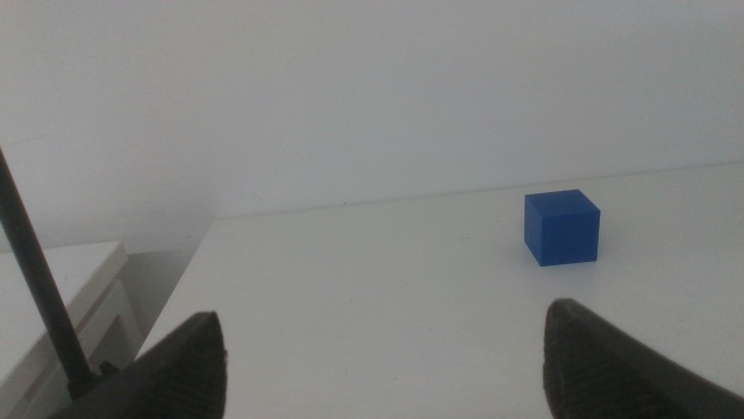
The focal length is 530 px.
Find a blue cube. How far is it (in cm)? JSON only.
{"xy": [562, 227], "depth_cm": 46.1}
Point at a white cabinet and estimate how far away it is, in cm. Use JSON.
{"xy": [70, 290], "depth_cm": 52.3}
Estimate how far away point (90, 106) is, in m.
0.591
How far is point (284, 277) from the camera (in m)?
0.514
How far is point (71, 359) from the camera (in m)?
0.437
